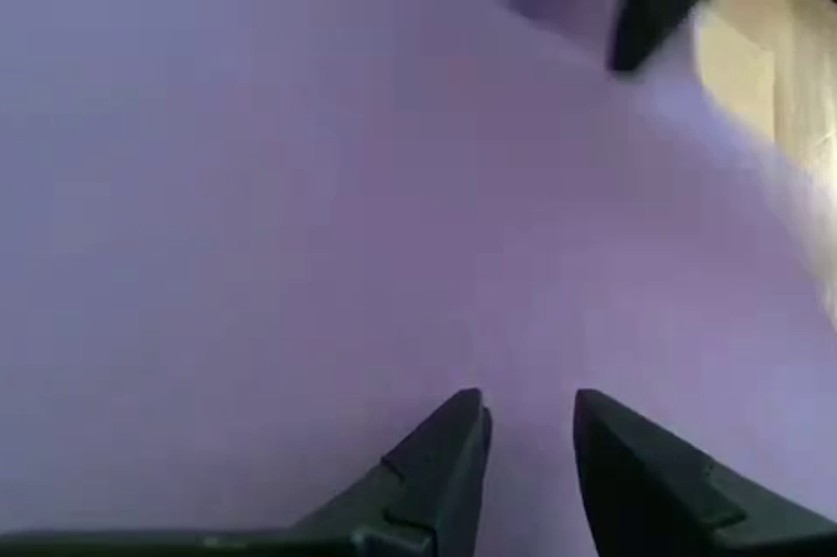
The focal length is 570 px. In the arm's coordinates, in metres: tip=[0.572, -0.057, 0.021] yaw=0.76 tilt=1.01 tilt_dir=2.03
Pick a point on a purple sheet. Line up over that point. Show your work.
Purple sheet: pixel (294, 213)
Going straight down, the gripper lands at: (508, 439)
Gap right in the picture ≈ -0.050 m
Gap up in the picture ≈ 0.038 m
Picture right, in the arm's axes = (cos(yaw), sin(yaw)) = (cos(0.76), sin(0.76)) = (0.725, 0.689)
Picture up, in the arm's axes = (-sin(yaw), cos(yaw)) = (-0.689, 0.725)
Move = gap right · picture right + gap up · picture up = -0.050 · (0.725, 0.689) + 0.038 · (-0.689, 0.725) = (-0.062, -0.007) m
Target = tip + move = (0.572, -0.057) + (-0.062, -0.007) = (0.510, -0.064) m
Length of the move = √((-0.062)² + (-0.007)²) = 0.062 m
Lined up before the move (within 0.02 m)? 0.062 ≥ 0.02, so no
